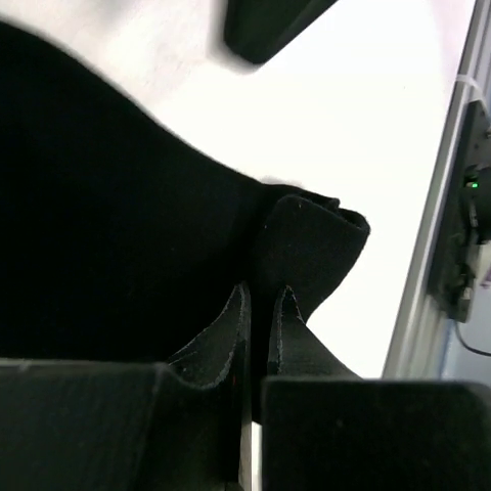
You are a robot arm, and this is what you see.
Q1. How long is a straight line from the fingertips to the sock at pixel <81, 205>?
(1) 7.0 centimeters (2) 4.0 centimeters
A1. 1

